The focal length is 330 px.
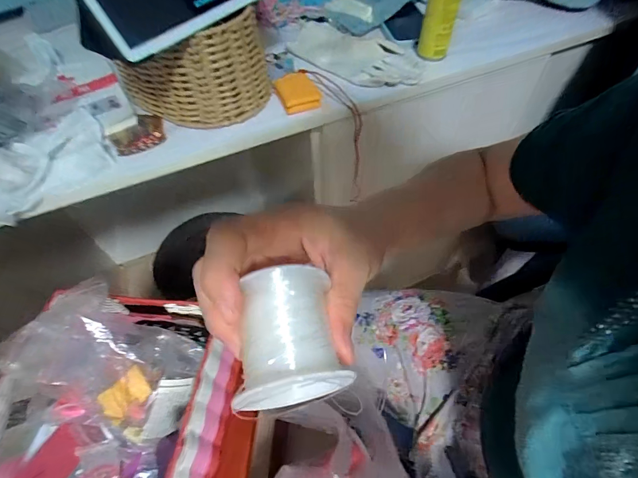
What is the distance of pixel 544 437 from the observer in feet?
0.929

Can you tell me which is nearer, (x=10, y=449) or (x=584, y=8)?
(x=10, y=449)

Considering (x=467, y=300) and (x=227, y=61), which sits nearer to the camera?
(x=227, y=61)

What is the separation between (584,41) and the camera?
22.73 inches

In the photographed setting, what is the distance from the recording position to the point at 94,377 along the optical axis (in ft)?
1.504

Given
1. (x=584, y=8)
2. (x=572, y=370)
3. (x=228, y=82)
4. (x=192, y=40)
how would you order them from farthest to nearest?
(x=584, y=8)
(x=228, y=82)
(x=192, y=40)
(x=572, y=370)

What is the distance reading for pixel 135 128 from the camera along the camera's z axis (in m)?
0.425

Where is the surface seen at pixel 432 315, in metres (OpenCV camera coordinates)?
(0.169, 0.114, 0.495)

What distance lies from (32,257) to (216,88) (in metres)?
1.117

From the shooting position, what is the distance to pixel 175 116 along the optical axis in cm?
41.7

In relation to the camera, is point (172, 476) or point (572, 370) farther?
point (172, 476)

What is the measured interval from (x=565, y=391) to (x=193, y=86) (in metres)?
0.463

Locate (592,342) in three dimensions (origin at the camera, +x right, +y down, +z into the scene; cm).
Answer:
(19.5, 7.4, 23.6)

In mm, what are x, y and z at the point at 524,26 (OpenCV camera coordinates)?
(351, -363, 568)

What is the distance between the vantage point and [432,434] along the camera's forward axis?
1.515 feet

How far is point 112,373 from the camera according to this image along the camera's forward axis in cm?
46.7

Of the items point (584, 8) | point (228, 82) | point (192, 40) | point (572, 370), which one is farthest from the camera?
point (584, 8)

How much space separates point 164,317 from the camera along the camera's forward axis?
20.37 inches

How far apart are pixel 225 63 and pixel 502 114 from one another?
0.488 m

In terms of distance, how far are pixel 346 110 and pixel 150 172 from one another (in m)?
0.257

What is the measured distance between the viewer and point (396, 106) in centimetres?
49.3

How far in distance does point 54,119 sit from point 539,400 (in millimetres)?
624

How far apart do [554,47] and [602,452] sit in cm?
59.8
